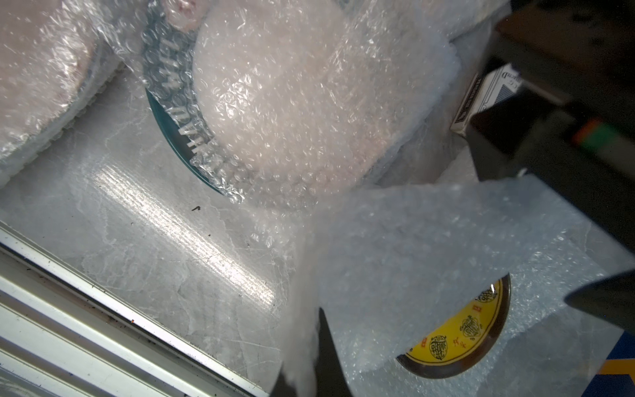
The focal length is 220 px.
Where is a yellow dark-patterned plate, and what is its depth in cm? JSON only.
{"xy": [461, 341], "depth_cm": 25.4}
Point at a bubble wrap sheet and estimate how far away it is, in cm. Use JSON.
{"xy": [58, 64], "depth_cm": 14.1}
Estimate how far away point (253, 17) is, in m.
0.16
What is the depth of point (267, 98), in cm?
16.2
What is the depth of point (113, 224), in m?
0.18
